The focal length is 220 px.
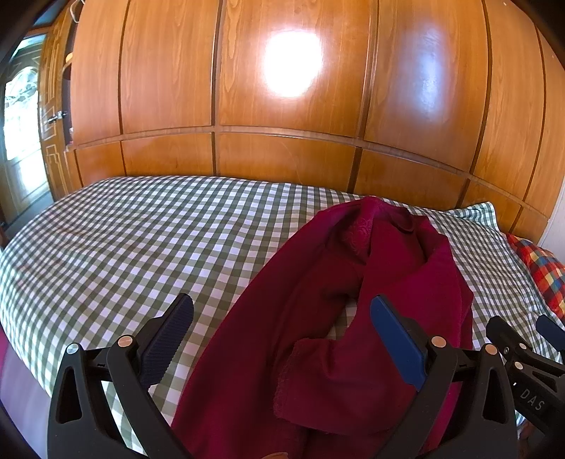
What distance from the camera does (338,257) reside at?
0.32 metres

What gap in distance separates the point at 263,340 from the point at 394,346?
0.14 meters

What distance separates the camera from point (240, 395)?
0.476 ft

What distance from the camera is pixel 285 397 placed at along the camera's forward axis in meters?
0.15

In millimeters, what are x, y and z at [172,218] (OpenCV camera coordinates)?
(-226, -37, 408)

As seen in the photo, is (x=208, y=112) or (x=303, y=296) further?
(x=208, y=112)

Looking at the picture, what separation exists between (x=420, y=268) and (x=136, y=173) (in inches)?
35.41

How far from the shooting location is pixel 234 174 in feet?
2.09

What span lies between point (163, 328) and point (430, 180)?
70.9cm

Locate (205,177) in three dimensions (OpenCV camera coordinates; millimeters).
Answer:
(-216, -164, 572)

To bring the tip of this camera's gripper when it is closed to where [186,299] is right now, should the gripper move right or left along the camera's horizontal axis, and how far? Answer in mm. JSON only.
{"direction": "left", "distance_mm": 48}

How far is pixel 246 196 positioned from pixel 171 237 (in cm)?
20.0

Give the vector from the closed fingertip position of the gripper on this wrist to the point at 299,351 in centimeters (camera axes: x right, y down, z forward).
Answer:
(1.6, 7.1, 5.2)

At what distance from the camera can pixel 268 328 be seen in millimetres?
203

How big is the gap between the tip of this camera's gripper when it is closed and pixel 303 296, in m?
0.12

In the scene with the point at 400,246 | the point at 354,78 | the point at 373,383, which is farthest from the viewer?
the point at 354,78

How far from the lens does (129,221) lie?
38.8cm

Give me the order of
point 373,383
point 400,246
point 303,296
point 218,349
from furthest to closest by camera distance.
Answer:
point 400,246, point 303,296, point 218,349, point 373,383

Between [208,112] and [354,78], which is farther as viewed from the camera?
[208,112]

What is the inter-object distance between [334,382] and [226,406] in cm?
9.3

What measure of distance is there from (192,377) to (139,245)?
10.91 inches

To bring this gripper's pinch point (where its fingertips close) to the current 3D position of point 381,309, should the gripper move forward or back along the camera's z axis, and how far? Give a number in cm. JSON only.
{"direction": "back", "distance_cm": 3.6}

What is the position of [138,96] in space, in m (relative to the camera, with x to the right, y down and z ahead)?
(-0.487, -0.472, 0.509)

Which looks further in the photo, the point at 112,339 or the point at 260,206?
the point at 260,206

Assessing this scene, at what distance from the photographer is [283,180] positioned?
0.62 metres

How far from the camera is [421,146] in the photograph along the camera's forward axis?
0.49 meters

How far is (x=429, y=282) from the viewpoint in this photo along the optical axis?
22.0 centimetres
